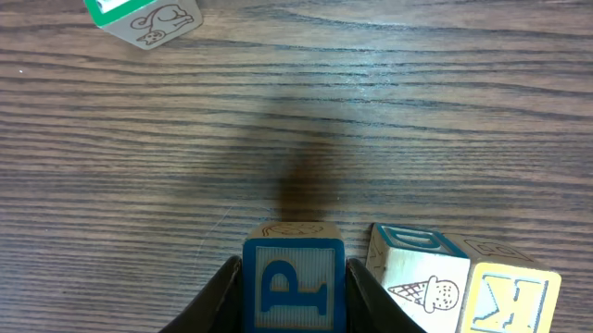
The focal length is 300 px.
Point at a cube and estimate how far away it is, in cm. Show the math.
Location: (293, 251)
Edge pixels: (244, 277), (345, 277)
Size in pixels = 345 - 244 = 101 px
Actual size ≈ 2.8 cm
Distance from the camera = focal length × actual size / size in pixels = 300 × 2.8 / 101 = 8.3 cm
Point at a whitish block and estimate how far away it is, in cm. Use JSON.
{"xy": [417, 263], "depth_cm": 10.5}
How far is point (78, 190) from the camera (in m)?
0.14
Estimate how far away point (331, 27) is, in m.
0.13
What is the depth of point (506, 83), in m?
0.12
